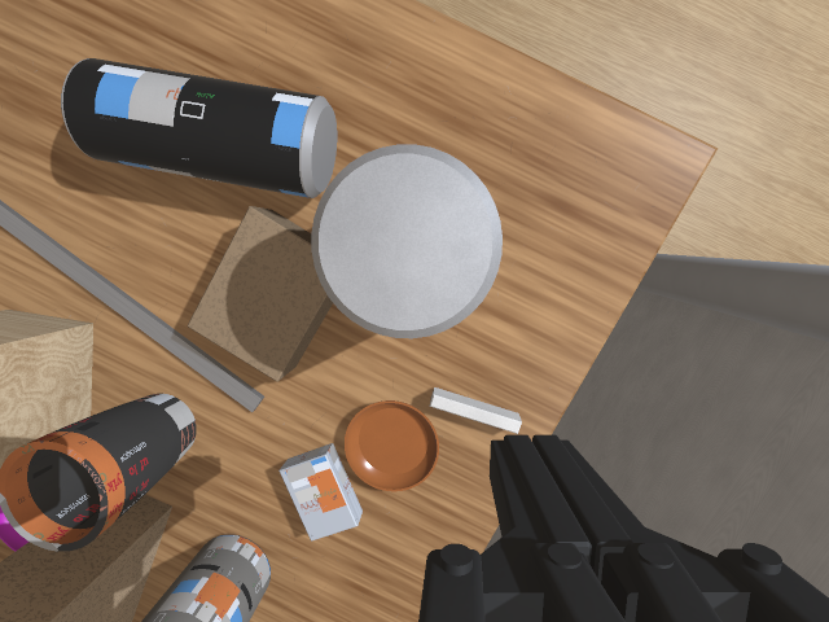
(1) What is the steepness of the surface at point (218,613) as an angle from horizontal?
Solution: 90°.
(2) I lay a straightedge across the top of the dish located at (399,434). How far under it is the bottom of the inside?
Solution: 8 mm.
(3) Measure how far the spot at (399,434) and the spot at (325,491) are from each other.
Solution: 58 mm.
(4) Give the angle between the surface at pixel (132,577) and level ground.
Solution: 90°.
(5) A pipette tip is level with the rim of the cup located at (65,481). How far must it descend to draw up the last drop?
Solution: 87 mm.
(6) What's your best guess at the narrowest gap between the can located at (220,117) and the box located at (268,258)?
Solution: 10 mm.
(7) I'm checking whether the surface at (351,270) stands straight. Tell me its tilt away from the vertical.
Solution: 90°.
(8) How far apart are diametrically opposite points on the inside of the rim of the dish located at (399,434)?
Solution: 58 mm.
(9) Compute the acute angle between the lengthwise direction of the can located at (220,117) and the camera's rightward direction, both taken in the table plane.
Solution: 10°.
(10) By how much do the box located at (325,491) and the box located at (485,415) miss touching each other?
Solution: 72 mm.
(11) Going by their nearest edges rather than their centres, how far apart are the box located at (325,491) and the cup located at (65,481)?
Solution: 63 mm.
